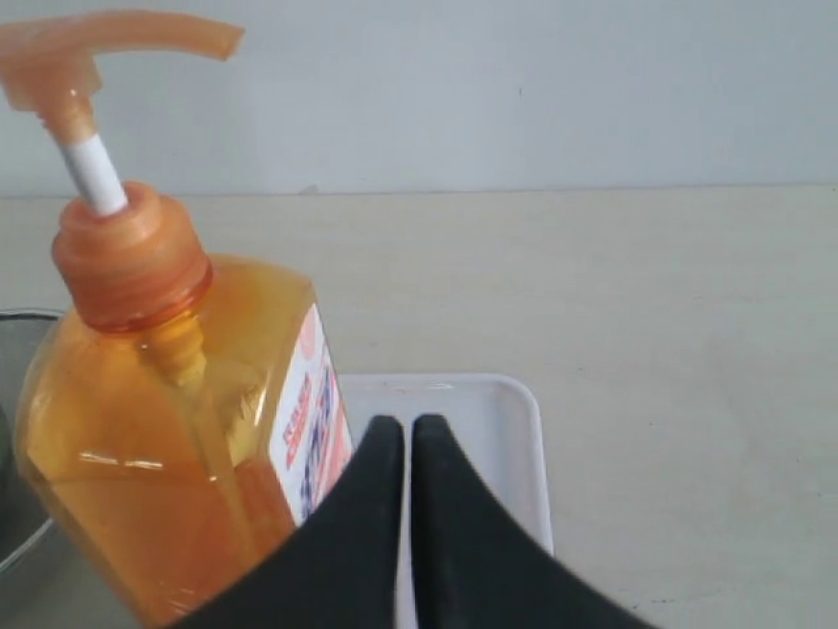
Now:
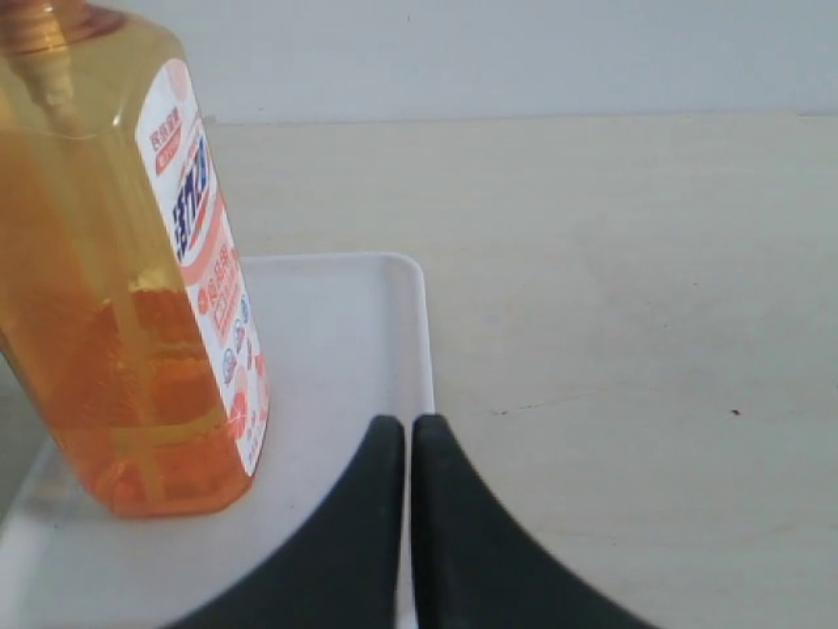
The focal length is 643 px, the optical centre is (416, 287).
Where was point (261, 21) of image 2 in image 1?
[366, 99]
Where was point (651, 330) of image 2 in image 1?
[803, 501]
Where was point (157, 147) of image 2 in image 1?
[289, 438]
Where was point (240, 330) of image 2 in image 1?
hidden
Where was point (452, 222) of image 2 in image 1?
[566, 331]
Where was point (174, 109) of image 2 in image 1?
[305, 376]
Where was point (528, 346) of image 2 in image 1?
[659, 514]
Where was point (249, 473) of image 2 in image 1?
out of view
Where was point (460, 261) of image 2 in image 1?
[577, 387]
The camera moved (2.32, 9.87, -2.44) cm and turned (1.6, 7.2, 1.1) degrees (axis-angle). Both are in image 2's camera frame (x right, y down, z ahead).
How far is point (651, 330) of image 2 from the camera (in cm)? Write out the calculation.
In image 1: (803, 501)
Lens distortion: small
Corrected for the turn = (803, 501) rotated by (-1.6, -7.2, -1.1) degrees = (707, 500)
Shift in y = 500 - 330 = 170 px
Pixels from centre = 500 - 287 = 213 px
Depth = (focal length × move down - pixels from centre × move ahead) / shift = (643 × 9.87 - 213 × (-2.44)) / 170 = (6346.41 - (-519.72)) / 170 = 6866.13 / 170 = 40.4 cm
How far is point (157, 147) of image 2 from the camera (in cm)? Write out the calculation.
In image 1: (289, 438)
Lens distortion: small
Corrected for the turn = (289, 438) rotated by (-1.6, -7.2, -1.1) degrees = (204, 466)
Shift in y = 466 - 147 = 319 px
Pixels from centre = 466 - 287 = 179 px
Depth = (focal length × move down - pixels from centre × move ahead) / shift = (643 × 9.87 - 179 × (-2.44)) / 319 = (6346.41 - (-436.76)) / 319 = 6783.17 / 319 = 21.3 cm
